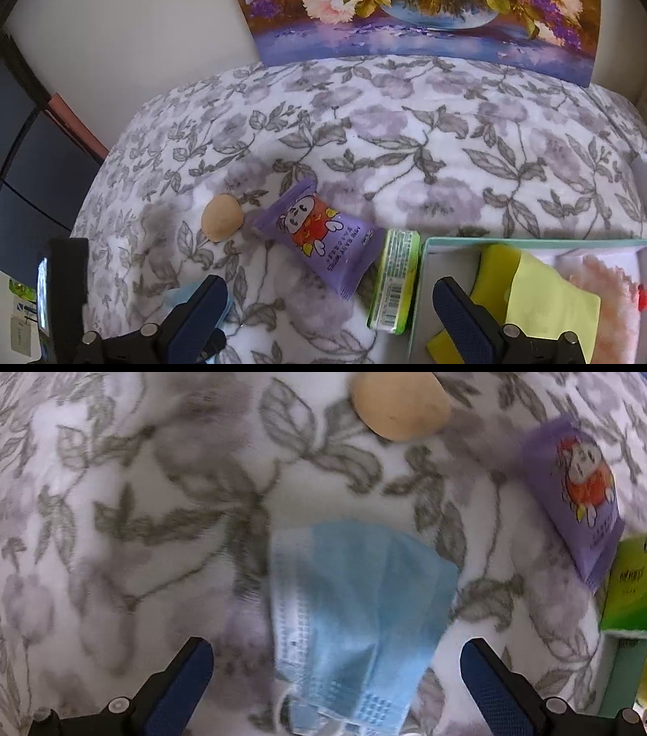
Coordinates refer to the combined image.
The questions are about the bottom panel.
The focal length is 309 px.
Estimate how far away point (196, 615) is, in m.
0.13
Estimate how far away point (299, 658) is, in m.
0.11
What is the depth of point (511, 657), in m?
0.13
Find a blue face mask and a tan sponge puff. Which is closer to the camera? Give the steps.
Blue face mask: at (360, 626), depth: about 10.8 cm
Tan sponge puff: at (401, 398), depth: about 13.7 cm
Compare the depths: 10.8 < 13.7
Closer to the camera: blue face mask
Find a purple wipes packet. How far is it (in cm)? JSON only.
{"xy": [576, 491], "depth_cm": 12.3}
